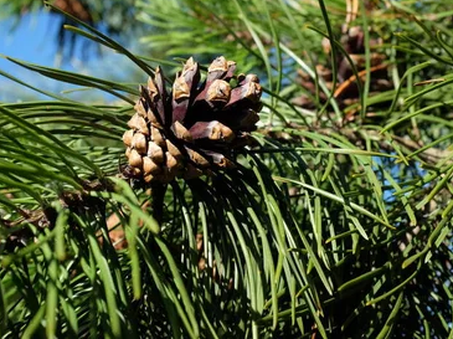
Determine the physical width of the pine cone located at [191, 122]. Roughly 3.7 centimeters.
